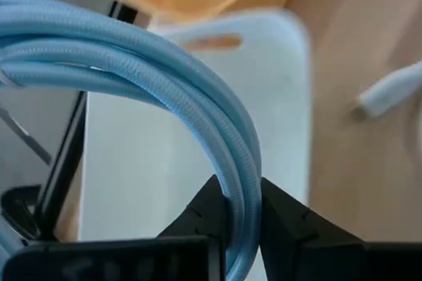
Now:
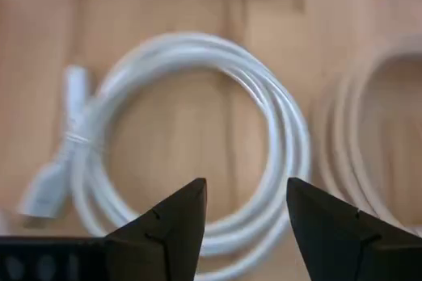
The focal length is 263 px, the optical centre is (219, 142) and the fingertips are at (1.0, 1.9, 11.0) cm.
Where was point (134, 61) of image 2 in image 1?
out of view
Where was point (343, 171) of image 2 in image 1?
out of view
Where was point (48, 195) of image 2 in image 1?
[388, 95]
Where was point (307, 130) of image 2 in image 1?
out of view
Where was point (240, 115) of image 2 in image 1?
out of view
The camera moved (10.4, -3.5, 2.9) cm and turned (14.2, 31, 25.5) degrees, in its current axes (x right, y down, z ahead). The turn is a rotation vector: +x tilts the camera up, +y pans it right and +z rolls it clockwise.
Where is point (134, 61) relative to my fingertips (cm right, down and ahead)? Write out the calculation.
Same point in image 1: out of view, so can't triangulate
Estimated depth ≈ 18.9 cm
Right of the camera = (x - centre x) × depth / focal length = (134 - 219) × 18.9 / 263 = -6.1 cm
Down from the camera = (y - centre y) × depth / focal length = (61 - 142) × 18.9 / 263 = -5.8 cm
Offset = (right, down, depth) - fingertips = (-6.1, -5.8, 18.9) - (1.0, 1.9, 11.0) = (-7.1, -7.7, 7.9) cm
Between the fingers? no
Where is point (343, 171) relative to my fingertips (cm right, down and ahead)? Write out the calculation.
Same point in image 1: out of view, so can't triangulate
Estimated depth ≈ 18.8 cm
Right of the camera = (x - centre x) × depth / focal length = (343 - 219) × 18.8 / 263 = 8.9 cm
Down from the camera = (y - centre y) × depth / focal length = (171 - 142) × 18.8 / 263 = 2.1 cm
Offset = (right, down, depth) - fingertips = (8.9, 2.1, 18.8) - (1.0, 1.9, 11.0) = (7.9, 0.2, 7.8) cm
Between the fingers? no
